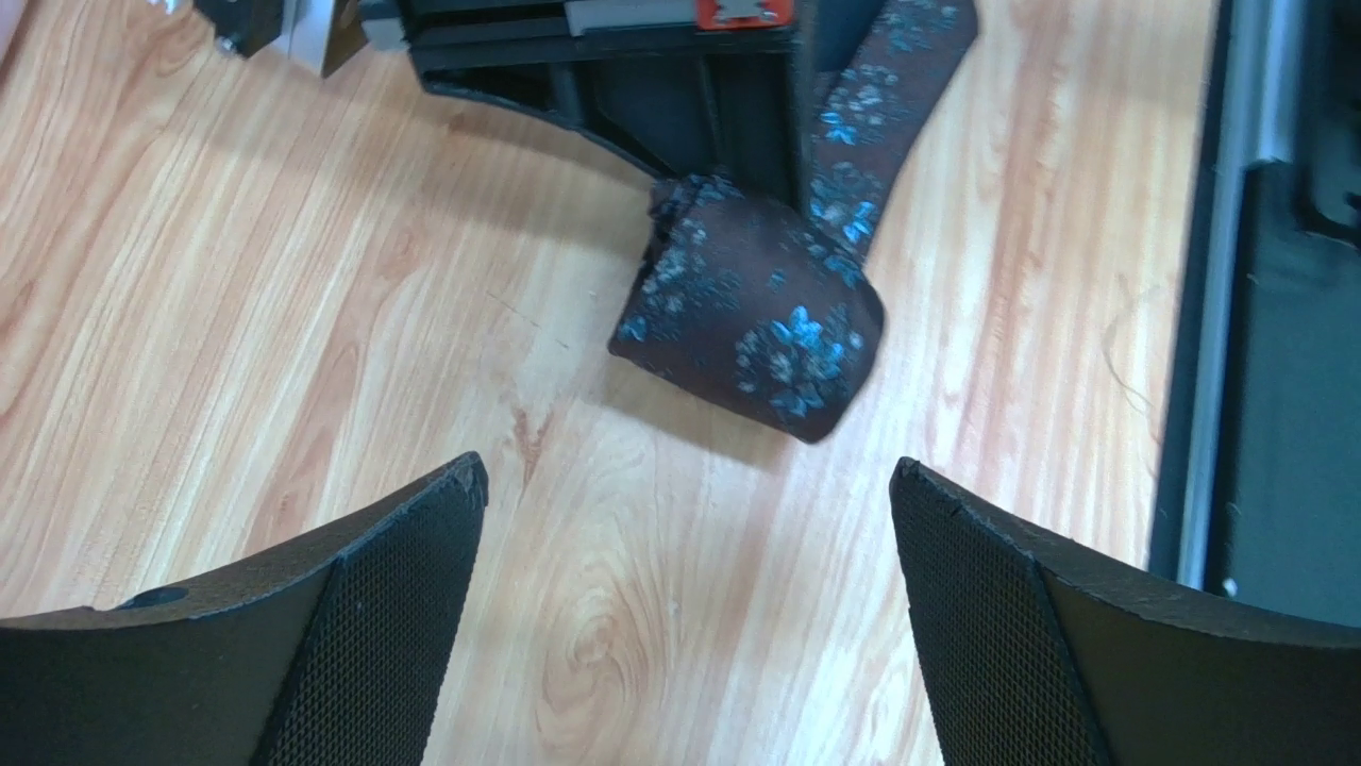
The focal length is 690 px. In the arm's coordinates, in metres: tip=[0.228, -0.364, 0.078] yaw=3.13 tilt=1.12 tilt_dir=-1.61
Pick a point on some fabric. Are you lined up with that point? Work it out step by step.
Fabric: pixel (753, 310)
Spot straight below the gripper: (676, 503)
Offset right in the image ~ 0.017 m
Offset up in the image ~ 0.046 m
Image right, in the arm's axes = (cos(yaw), sin(yaw)) = (cos(3.13), sin(3.13)) = (-1.000, 0.012)
Image up, in the arm's axes = (-sin(yaw), cos(yaw)) = (-0.012, -1.000)
Move = offset right * image right + offset up * image up = 0.017 * (-1.000, 0.012) + 0.046 * (-0.012, -1.000) = (-0.018, -0.046) m
Goal = tip + move = (0.228, -0.364) + (-0.018, -0.046) = (0.210, -0.410) m
Length of the move = sqrt((-0.018)**2 + (-0.046)**2) = 0.049 m
Lined up (within 0.02 m)? 0.049 >= 0.02, so no
